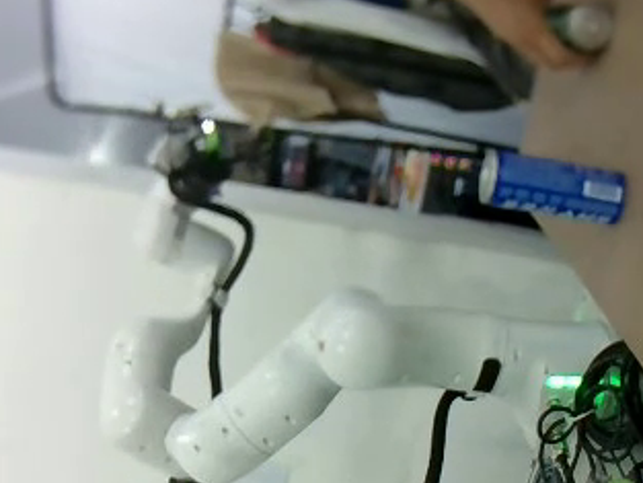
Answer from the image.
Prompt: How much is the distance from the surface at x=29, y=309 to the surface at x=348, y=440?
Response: Approximately 2.7 feet.

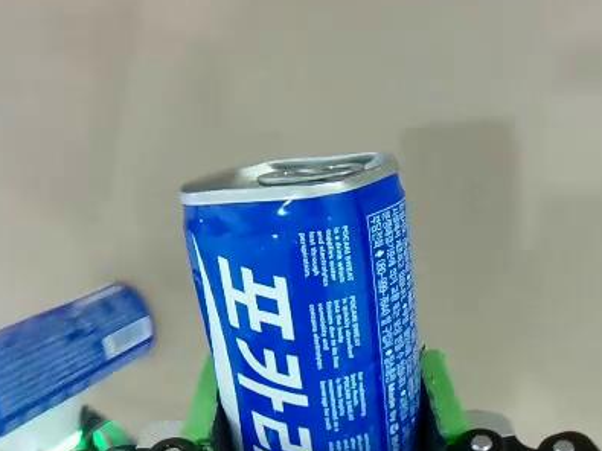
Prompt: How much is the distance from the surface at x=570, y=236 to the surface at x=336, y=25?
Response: Approximately 0.5 feet.

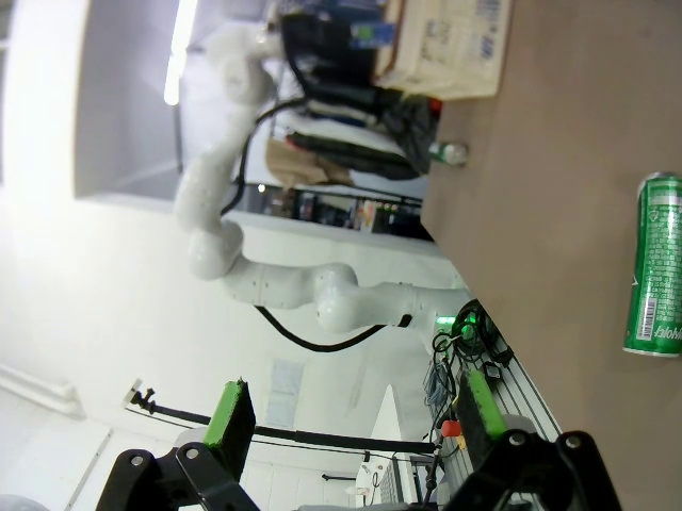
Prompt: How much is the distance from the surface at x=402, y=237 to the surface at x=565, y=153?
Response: Approximately 5.0 feet.

